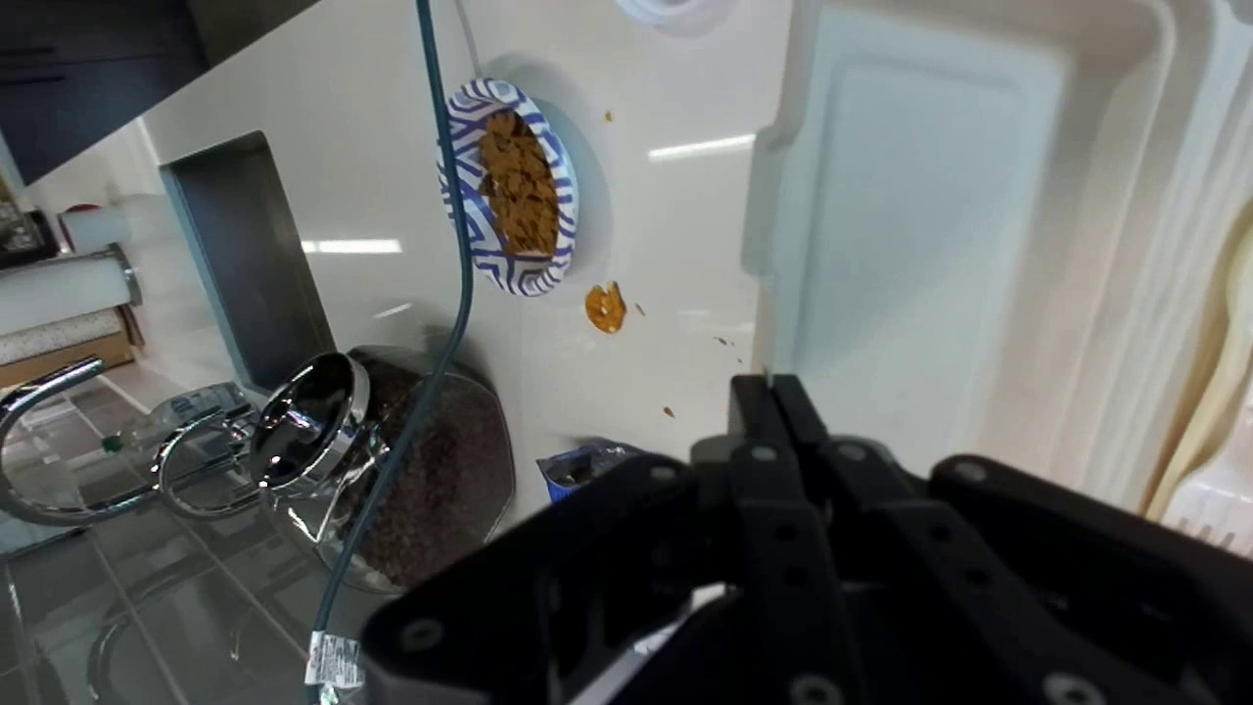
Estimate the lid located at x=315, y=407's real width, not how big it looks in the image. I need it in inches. I'd estimate 5.0 in.
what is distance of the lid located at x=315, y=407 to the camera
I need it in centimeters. I'd say 61.9 cm.
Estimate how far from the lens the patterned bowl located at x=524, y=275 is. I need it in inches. Depth: 21.1 in.
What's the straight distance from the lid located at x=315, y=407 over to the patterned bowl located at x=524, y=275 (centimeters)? About 23.5 cm apart.
